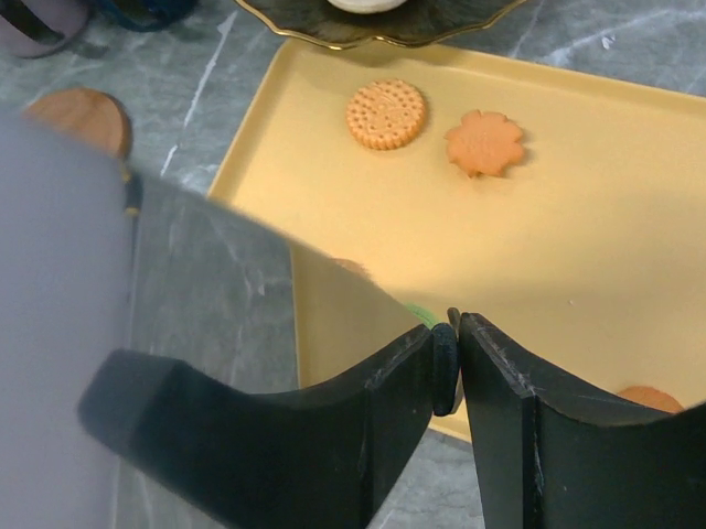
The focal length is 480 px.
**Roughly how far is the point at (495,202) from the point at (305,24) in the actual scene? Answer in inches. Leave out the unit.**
6.7

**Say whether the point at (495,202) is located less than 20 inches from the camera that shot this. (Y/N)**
Y

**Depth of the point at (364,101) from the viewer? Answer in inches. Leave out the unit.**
11.6

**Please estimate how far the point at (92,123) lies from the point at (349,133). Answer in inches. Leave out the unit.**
7.0

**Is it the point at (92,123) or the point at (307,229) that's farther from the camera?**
point at (92,123)

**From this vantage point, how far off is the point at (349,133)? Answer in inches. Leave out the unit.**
11.9

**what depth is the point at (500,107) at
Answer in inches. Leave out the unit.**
11.4

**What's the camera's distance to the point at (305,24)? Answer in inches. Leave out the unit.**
12.2

